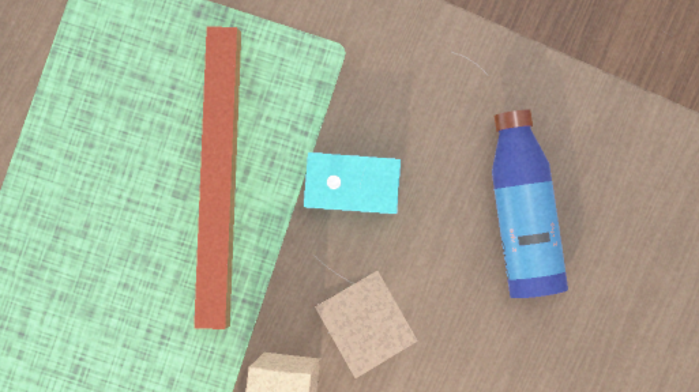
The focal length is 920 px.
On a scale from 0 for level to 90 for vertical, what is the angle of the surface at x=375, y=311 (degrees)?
8
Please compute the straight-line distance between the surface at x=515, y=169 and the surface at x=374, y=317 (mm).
170
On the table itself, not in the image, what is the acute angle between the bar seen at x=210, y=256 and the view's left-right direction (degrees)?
88
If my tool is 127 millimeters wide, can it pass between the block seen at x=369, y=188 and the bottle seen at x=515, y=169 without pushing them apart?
No
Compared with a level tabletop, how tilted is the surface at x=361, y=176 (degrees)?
0
